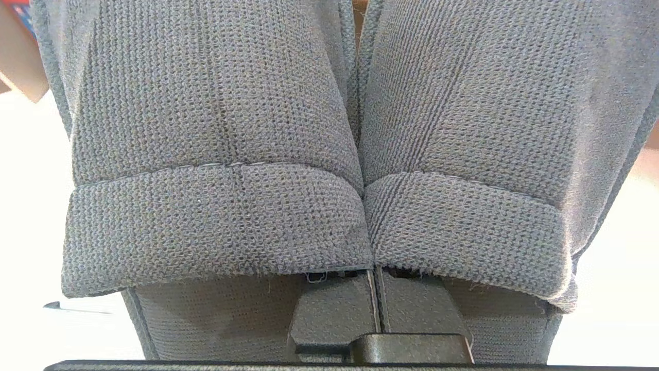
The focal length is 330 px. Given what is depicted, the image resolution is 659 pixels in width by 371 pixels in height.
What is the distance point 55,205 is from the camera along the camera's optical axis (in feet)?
2.356

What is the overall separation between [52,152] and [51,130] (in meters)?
0.066

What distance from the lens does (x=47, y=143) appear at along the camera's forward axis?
78.5cm

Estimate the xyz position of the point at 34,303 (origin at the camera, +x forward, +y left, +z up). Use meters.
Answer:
(0.628, 0.568, -0.230)

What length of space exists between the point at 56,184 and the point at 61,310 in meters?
0.290

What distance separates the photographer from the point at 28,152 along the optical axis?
77.2 centimetres

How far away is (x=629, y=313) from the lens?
0.678 metres

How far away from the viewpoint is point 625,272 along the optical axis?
717mm

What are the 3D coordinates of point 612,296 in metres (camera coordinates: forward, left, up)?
(0.692, -0.600, -0.238)

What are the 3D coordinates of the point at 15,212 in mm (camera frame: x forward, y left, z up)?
(708, 679, -60)

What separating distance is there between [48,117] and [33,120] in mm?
47

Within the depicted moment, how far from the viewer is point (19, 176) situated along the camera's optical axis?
74.4 cm

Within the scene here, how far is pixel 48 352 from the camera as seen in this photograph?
59.3 cm

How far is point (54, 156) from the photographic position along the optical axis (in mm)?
771

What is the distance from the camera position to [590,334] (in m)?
0.657
